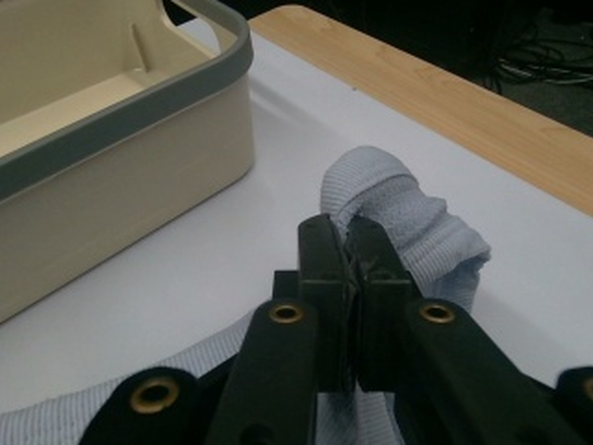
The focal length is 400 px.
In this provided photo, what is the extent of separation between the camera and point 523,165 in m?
0.286

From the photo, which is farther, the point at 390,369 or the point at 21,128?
the point at 21,128

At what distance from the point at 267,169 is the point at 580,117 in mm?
1443

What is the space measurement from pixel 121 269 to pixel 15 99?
0.610ft

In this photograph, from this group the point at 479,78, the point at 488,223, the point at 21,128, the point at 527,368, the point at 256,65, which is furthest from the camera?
the point at 479,78

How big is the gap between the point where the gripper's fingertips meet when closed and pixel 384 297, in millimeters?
36

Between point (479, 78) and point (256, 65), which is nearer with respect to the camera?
point (256, 65)

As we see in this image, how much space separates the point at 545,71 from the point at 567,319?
1.602 meters

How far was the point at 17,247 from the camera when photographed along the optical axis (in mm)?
185

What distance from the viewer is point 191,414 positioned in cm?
5.4

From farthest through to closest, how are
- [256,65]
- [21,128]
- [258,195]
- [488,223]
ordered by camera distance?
[256,65], [21,128], [258,195], [488,223]

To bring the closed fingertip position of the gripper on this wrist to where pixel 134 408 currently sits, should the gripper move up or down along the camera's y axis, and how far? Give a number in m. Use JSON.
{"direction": "down", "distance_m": 0.019}

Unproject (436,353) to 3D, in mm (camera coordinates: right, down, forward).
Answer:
(21, 20, 61)

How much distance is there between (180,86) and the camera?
0.608 feet

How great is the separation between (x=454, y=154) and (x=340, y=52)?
185 mm

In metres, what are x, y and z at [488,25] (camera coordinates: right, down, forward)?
(0.615, -0.632, 1.271)

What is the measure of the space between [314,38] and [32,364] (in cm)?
36.8

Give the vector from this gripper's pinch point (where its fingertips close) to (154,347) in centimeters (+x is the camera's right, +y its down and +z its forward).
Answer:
(-8.0, 5.5, 8.6)

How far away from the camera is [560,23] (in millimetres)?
1650

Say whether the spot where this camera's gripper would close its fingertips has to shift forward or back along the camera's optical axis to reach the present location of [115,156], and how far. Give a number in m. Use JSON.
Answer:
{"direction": "forward", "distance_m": 0.076}

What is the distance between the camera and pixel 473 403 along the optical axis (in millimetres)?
51

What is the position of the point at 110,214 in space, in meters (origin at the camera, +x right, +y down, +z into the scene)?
(-0.096, -0.004, 0.208)

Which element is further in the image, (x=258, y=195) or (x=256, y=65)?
(x=256, y=65)

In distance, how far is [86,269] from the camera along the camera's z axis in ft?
0.732

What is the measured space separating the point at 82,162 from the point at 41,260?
0.195 ft

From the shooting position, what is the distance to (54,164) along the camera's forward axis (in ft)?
0.552

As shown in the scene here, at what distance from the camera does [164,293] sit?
216mm
